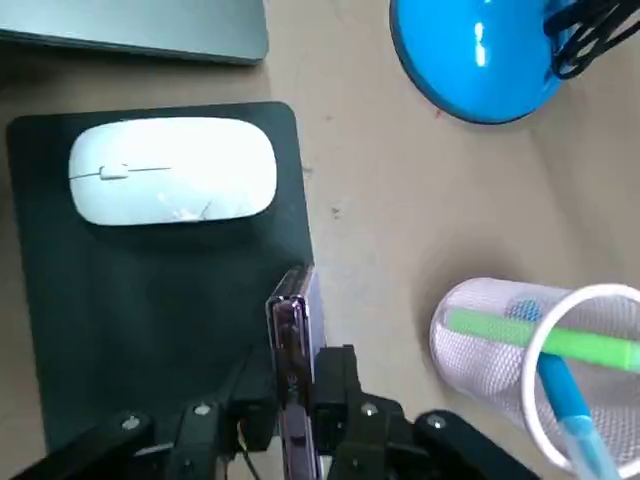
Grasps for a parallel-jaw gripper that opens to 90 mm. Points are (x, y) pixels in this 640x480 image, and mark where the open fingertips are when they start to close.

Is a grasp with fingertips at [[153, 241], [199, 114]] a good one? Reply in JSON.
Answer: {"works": true}

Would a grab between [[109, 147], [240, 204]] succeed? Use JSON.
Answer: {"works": false, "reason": "too_narrow"}

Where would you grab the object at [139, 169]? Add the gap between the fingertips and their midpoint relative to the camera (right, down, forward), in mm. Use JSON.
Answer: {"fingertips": [[175, 109], [182, 243]], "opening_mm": 79, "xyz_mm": [-84, -40, 226]}

